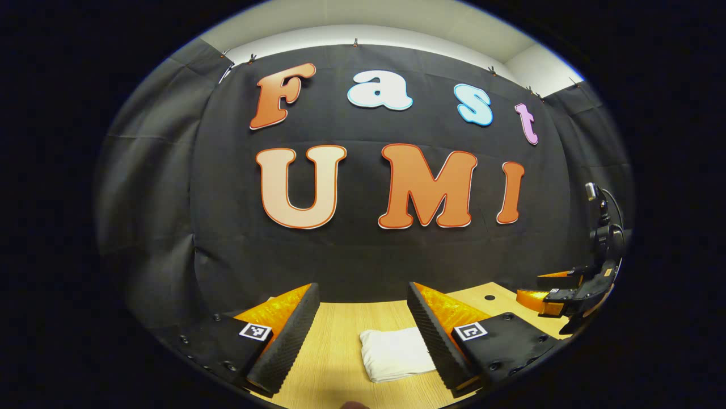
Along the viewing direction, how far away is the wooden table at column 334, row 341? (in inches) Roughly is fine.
15 in
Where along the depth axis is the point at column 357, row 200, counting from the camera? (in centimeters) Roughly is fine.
50 cm
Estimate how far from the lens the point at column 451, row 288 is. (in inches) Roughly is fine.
24 in
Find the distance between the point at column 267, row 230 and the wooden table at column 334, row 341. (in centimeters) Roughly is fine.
43 cm
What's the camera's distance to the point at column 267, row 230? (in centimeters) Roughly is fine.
49 cm
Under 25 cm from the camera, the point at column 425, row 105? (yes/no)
no
